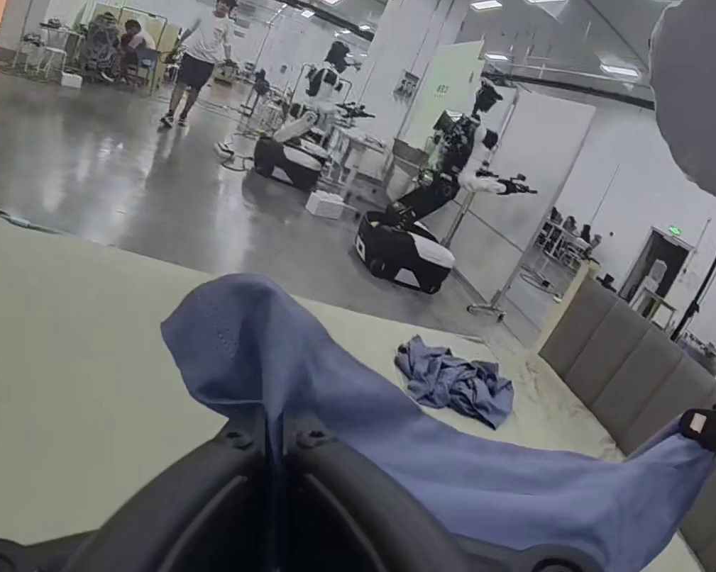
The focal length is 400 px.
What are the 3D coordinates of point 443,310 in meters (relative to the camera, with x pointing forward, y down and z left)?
(2.846, 0.181, -0.611)

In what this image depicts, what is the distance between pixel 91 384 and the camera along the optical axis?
0.487 m

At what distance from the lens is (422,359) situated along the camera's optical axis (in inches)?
37.99

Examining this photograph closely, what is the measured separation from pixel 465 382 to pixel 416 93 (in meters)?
5.770

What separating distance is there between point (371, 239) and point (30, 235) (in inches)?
89.94

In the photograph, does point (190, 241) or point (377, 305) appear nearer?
point (190, 241)

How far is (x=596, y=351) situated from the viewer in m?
1.260

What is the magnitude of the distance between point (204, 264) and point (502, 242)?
235.7 centimetres

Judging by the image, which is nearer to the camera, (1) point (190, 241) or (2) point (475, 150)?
(1) point (190, 241)

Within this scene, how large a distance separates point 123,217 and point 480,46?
3.359 m

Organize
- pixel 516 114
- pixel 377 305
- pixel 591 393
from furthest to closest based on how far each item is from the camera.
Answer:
pixel 516 114, pixel 377 305, pixel 591 393

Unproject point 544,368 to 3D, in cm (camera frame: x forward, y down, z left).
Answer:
(137.4, 30.7, -68.2)

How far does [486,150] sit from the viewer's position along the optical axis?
2.493 m

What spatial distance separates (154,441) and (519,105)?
12.323ft

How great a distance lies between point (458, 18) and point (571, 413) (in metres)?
6.239

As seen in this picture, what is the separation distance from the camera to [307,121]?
3774 mm

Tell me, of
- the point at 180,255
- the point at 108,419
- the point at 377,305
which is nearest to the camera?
the point at 108,419

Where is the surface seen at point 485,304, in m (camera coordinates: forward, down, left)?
(3.199, 0.162, -1.035)

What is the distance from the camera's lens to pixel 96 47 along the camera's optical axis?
171.36 inches

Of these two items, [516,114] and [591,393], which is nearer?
[591,393]

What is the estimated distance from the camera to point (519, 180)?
2.711m

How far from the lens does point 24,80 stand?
3406mm

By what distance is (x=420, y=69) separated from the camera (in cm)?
561.9
